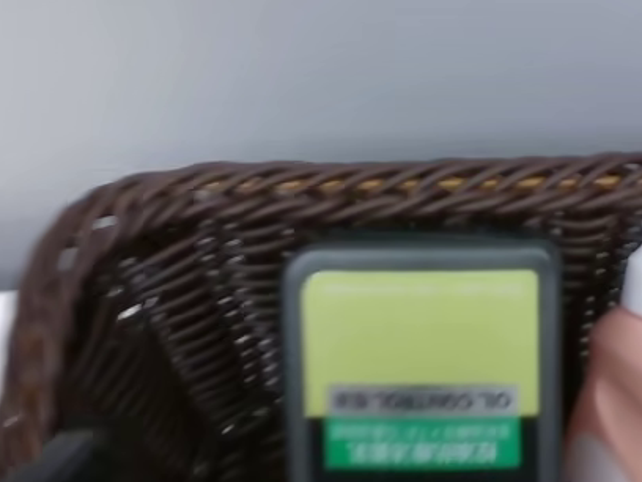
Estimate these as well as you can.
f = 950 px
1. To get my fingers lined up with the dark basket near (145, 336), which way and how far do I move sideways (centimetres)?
left: 7.1
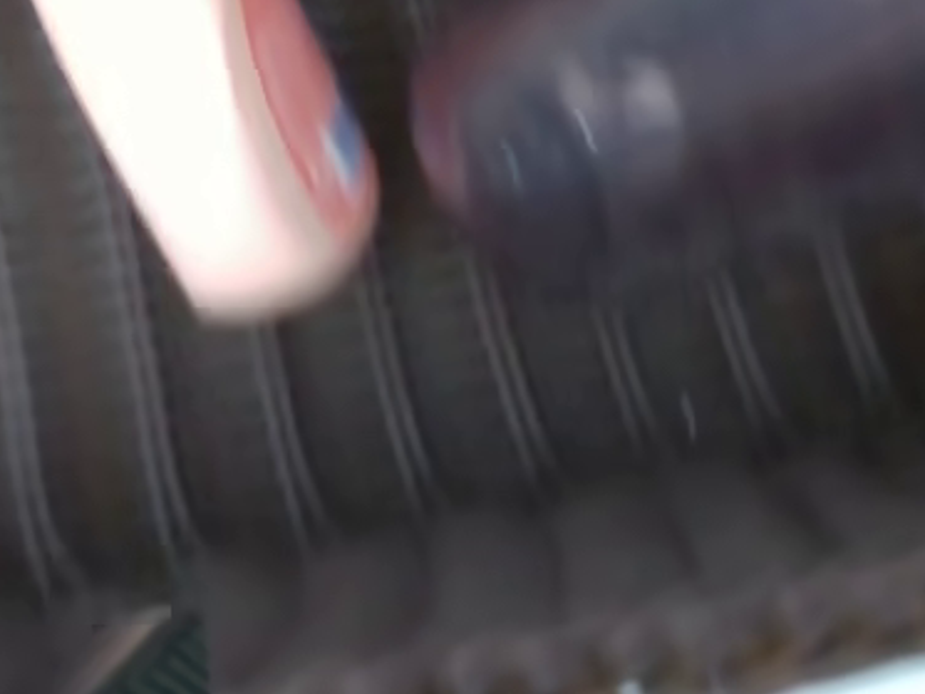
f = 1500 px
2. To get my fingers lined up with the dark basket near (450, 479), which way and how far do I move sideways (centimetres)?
left: 3.4
